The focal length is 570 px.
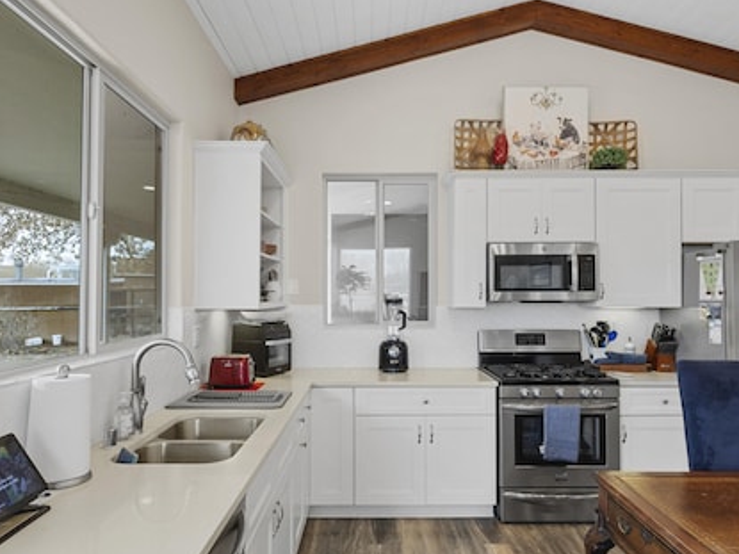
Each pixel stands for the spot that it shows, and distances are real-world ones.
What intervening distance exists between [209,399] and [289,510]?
2.14 feet

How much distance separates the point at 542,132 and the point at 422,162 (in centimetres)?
87

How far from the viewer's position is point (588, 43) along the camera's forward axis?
4.20m

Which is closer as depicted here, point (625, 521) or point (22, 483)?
point (22, 483)

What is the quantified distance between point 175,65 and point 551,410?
280 centimetres

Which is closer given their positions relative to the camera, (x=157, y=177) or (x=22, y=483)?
(x=22, y=483)

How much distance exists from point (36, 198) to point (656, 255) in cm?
356

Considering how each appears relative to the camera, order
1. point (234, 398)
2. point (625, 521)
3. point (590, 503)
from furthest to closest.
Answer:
point (590, 503), point (234, 398), point (625, 521)

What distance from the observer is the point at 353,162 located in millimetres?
4161

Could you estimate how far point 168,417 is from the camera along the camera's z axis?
2.43m

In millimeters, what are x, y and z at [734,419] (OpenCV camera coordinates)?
(1299, 508, 2016)

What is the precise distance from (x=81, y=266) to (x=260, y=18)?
73.7 inches

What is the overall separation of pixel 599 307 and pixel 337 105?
7.75 ft

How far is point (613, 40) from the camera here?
159 inches

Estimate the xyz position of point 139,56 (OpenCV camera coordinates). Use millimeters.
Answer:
(-953, -915, 2387)

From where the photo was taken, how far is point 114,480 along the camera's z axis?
5.32 feet

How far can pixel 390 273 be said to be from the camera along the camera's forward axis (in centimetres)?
426

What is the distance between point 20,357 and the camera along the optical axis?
5.75 feet

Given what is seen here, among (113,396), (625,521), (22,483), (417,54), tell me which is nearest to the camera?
(22,483)

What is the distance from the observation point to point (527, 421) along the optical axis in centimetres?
345

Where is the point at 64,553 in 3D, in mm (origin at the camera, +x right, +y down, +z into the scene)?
(-611, 555, 1135)

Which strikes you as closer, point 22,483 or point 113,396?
point 22,483

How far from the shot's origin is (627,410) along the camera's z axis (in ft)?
11.4
